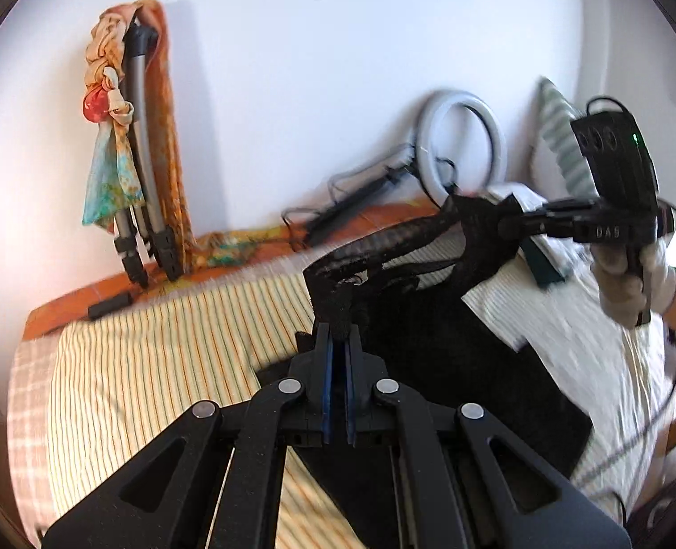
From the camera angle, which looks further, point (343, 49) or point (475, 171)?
point (475, 171)

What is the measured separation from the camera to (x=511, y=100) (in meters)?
0.477

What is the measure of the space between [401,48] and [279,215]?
0.320 metres

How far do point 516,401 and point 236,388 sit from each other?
0.817 ft

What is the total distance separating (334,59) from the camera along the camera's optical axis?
0.273 metres

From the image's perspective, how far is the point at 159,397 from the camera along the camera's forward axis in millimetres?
173

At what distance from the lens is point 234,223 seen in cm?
35.6

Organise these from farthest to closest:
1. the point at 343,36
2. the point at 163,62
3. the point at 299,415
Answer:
the point at 343,36 > the point at 163,62 > the point at 299,415

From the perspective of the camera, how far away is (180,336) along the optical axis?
22.9 centimetres

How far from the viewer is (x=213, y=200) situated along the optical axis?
1.042 feet

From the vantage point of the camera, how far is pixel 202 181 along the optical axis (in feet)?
0.959

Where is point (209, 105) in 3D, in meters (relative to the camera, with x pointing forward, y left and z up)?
(0.229, 0.135, 0.178)

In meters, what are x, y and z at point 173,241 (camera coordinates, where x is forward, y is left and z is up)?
(0.261, 0.179, 0.035)

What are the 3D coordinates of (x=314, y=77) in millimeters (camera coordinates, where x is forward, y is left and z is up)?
(279, 28, 245)

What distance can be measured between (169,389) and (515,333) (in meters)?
0.350

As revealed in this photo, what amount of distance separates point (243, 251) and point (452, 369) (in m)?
0.280

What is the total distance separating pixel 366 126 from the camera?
0.368 metres

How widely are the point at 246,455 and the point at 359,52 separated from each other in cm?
41.2

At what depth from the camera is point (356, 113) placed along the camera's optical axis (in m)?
0.345

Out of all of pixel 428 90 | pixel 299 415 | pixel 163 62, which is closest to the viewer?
pixel 299 415

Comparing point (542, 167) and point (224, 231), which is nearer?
point (224, 231)

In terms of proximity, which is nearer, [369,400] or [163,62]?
[369,400]

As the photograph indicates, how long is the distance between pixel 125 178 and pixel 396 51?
0.386 metres
